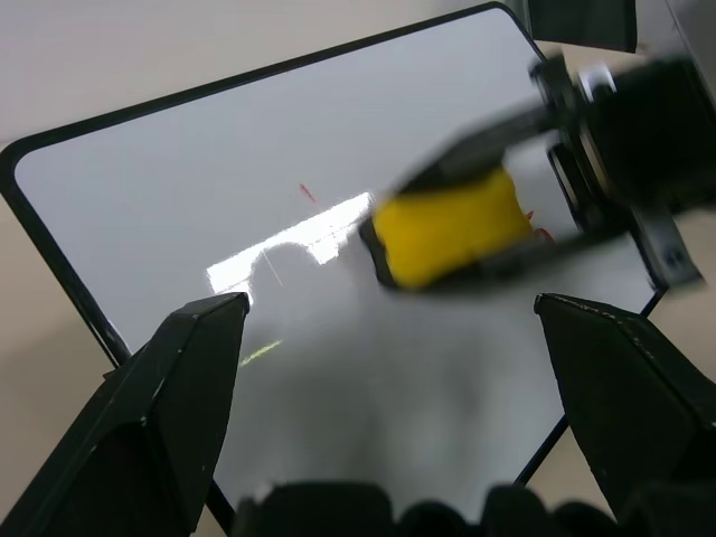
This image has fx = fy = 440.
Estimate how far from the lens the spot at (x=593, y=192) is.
5.6 inches
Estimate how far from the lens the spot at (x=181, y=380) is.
2.7 inches
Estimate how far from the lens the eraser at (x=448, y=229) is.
6.2 inches
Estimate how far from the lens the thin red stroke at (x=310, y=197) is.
7.0 inches
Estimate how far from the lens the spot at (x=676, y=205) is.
5.0 inches
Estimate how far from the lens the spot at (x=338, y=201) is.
7.1 inches
